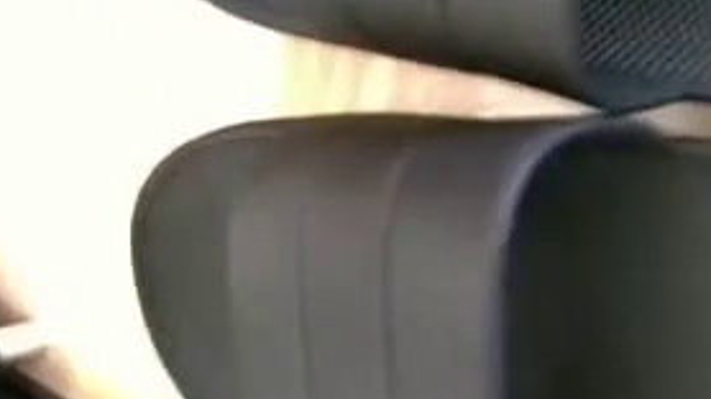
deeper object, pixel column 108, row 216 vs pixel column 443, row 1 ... Pixel column 108, row 216
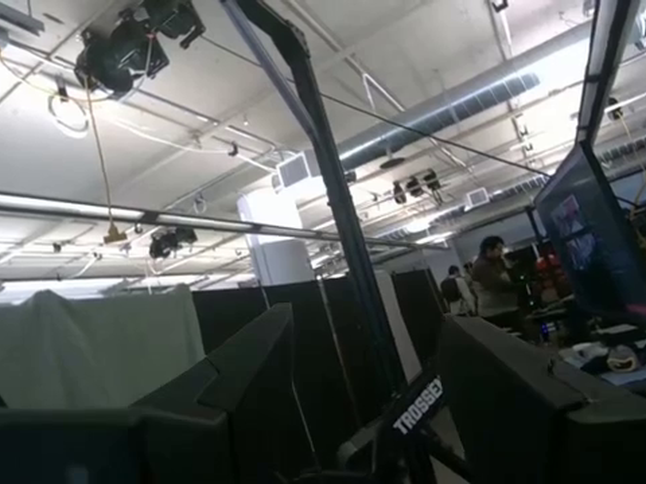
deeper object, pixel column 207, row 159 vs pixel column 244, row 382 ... Pixel column 207, row 159
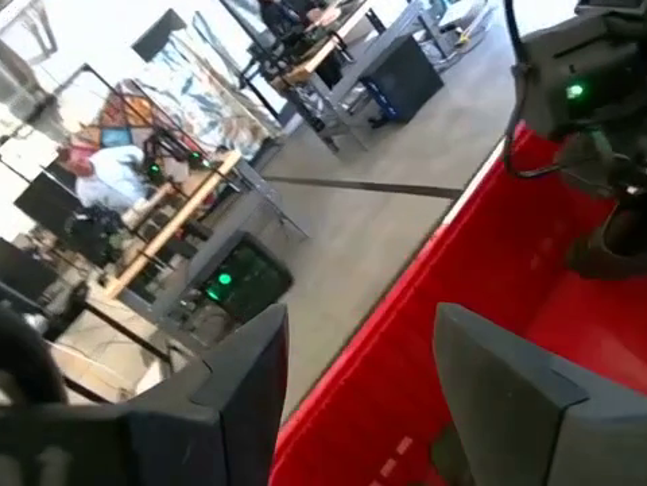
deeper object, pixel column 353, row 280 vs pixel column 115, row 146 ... Pixel column 115, row 146
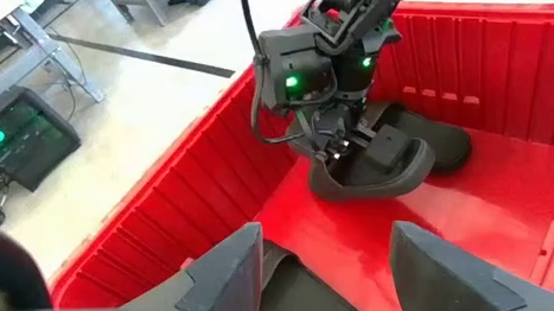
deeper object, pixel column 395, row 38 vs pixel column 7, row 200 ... Pixel column 7, row 200
